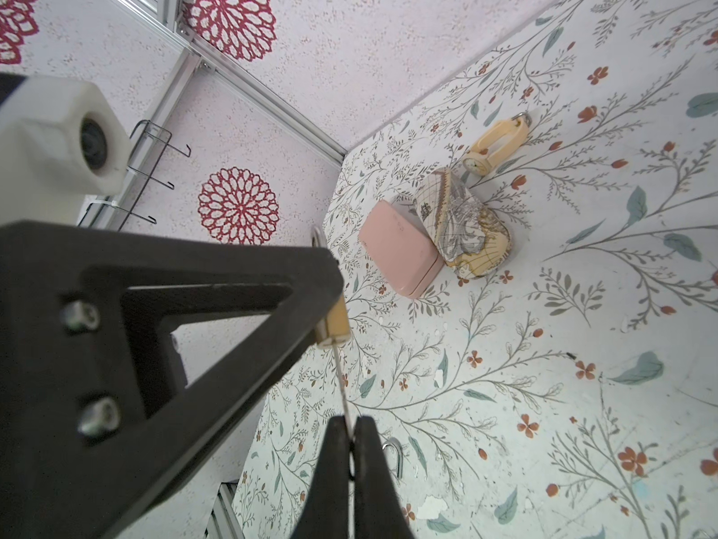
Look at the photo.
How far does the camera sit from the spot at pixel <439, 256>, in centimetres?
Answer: Around 33.6 centimetres
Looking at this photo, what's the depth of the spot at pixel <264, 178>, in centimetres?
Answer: Around 68.8 centimetres
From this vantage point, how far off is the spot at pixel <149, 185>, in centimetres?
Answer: Around 54.8 centimetres
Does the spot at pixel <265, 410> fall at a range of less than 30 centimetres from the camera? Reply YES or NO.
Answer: NO
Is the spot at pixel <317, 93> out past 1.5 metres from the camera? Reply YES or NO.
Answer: NO
